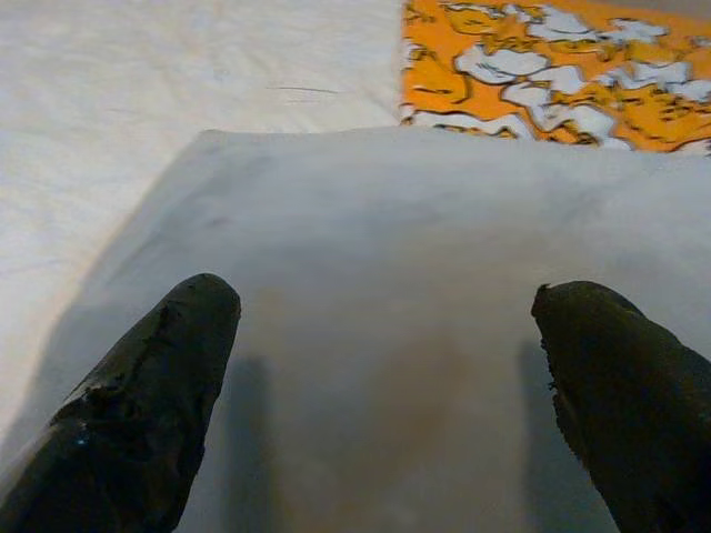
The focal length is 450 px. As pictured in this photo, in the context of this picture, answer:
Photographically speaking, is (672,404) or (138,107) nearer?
(672,404)

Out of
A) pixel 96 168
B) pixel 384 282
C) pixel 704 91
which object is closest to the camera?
pixel 384 282

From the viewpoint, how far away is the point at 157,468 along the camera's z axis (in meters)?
0.062

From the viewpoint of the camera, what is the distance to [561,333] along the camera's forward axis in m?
0.088

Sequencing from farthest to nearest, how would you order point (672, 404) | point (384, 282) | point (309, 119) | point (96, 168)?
point (309, 119), point (96, 168), point (384, 282), point (672, 404)

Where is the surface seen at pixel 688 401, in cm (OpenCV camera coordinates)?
(4.6, 1.9, 6.1)

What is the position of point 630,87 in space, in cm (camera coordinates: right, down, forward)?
(39.8, -25.2, 64.3)

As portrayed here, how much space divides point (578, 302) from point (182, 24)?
76.2 cm

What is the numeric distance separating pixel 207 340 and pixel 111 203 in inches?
13.60

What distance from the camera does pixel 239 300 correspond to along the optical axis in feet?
0.348

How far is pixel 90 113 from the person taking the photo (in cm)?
47.2

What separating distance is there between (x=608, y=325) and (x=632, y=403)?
0.047ft

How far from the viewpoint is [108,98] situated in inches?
19.73

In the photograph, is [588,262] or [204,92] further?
[204,92]

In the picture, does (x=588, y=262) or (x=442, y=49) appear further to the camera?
(x=442, y=49)

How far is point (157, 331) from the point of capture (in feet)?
0.240

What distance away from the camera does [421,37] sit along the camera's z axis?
28.29 inches

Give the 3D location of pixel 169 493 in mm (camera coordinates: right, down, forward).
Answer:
(-27, 33, 65)

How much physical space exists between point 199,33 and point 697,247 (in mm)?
695

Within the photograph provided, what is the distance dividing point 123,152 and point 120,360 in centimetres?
42.2

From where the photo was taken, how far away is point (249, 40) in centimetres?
66.0

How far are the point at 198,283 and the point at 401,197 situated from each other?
0.108m

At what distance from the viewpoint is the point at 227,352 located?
0.090 meters
